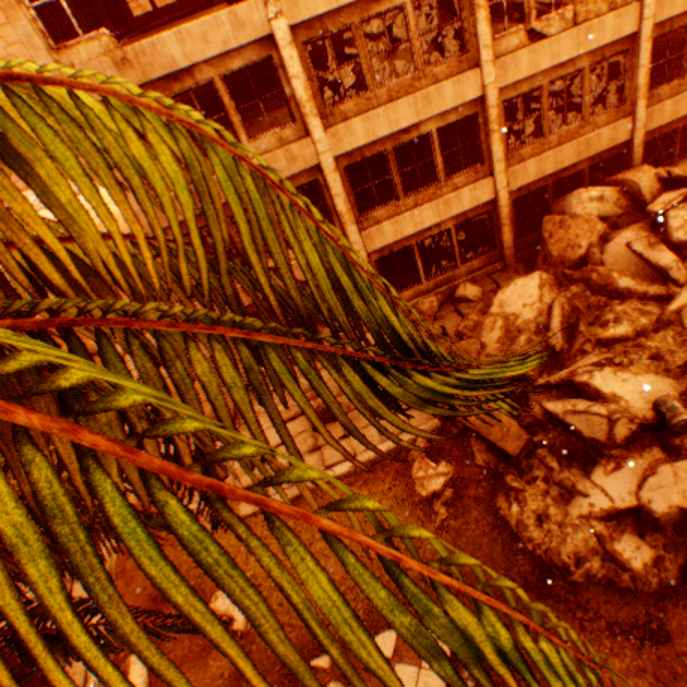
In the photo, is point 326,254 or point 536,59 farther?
point 536,59

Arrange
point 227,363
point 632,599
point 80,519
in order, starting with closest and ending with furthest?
1. point 80,519
2. point 227,363
3. point 632,599

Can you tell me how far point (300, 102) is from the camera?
1272 cm

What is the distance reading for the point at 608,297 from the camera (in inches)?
515

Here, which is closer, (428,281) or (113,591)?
(113,591)

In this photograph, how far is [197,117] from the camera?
2.60 metres

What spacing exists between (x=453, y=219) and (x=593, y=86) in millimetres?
8916

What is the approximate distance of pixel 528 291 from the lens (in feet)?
46.1

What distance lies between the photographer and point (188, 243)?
3.67 meters

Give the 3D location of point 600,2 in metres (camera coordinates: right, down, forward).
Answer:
(7.12, -9.32, 13.32)

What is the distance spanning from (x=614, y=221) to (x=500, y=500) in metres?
9.90

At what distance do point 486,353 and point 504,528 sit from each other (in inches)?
202

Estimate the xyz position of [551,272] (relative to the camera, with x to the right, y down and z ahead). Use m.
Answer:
(6.79, -2.28, 15.20)

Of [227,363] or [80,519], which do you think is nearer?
[80,519]

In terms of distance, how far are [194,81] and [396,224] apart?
251 inches

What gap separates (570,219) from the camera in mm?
14735

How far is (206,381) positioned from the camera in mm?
2290

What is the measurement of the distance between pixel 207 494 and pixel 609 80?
74.9 ft

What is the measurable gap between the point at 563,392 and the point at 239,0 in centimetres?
1408

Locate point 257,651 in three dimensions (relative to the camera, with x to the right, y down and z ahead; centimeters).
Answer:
(-188, 687, 1038)

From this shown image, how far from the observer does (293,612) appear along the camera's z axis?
10.5 meters

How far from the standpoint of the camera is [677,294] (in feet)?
38.3

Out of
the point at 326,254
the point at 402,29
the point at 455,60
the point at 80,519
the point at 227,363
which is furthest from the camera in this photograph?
the point at 402,29
